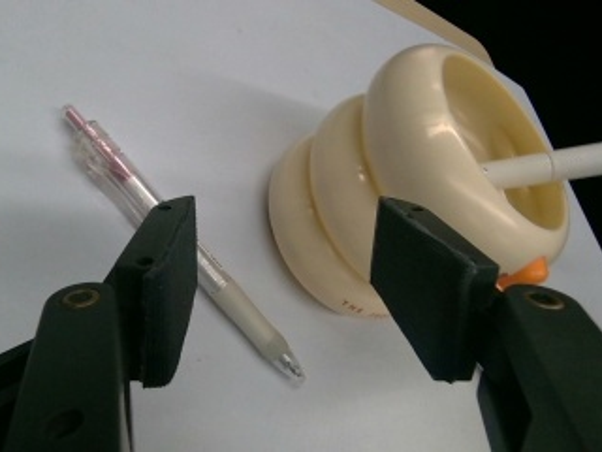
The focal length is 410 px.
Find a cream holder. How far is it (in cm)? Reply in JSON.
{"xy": [405, 140], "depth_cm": 13.5}
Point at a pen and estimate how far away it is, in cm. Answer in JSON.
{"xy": [110, 164], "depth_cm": 16.1}
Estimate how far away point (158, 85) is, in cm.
19.9
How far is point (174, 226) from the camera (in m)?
0.090
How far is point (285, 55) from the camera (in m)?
0.268
